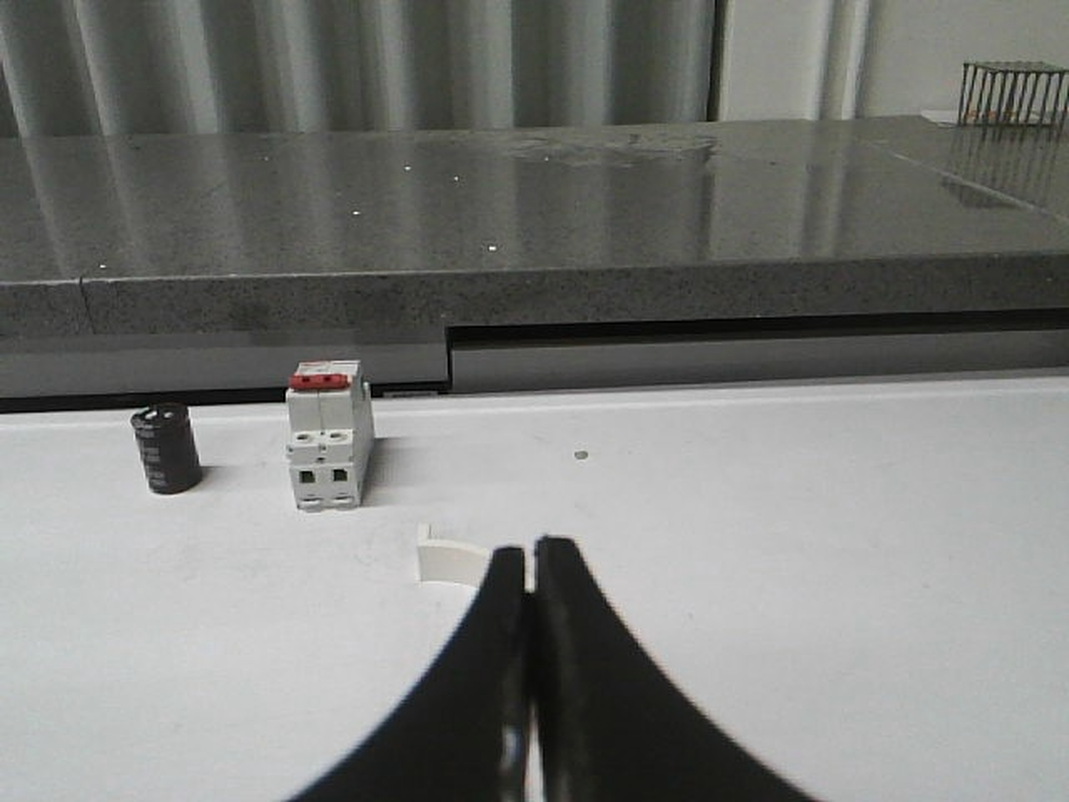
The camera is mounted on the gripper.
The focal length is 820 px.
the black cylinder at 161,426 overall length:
0.054 metres.
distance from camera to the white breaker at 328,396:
0.454 metres.
